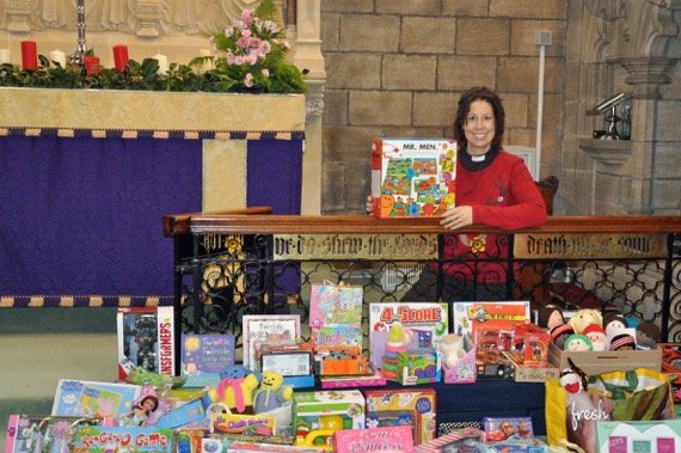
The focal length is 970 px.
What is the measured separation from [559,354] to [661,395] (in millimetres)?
488

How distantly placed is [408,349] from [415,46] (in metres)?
4.28

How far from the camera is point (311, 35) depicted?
23.8ft

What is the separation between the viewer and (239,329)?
5471 mm

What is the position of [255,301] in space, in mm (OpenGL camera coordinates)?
(-414, -366, -4729)

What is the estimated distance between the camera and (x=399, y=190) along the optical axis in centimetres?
435

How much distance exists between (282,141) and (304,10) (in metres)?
1.98

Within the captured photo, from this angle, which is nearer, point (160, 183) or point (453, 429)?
point (453, 429)

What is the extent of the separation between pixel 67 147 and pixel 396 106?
3.33 m

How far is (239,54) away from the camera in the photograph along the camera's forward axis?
5648 millimetres

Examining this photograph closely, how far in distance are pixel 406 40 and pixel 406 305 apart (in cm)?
410

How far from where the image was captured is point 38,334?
18.4 ft

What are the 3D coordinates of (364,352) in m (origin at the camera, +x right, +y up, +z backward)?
(0.12, -0.62, -4.79)

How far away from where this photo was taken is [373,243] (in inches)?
177

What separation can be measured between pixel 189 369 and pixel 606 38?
16.1 feet

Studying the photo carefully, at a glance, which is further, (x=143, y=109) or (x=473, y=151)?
(x=143, y=109)

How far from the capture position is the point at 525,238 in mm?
4561

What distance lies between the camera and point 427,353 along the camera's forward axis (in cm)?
426

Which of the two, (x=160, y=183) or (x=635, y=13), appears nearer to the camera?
(x=160, y=183)

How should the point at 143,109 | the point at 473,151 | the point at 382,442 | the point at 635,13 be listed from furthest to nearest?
the point at 635,13 → the point at 143,109 → the point at 473,151 → the point at 382,442

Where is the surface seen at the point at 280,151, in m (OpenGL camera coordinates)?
(-0.35, 0.43, -5.62)

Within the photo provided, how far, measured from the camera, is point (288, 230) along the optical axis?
4.36 metres

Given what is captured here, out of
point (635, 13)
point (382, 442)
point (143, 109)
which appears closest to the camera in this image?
point (382, 442)
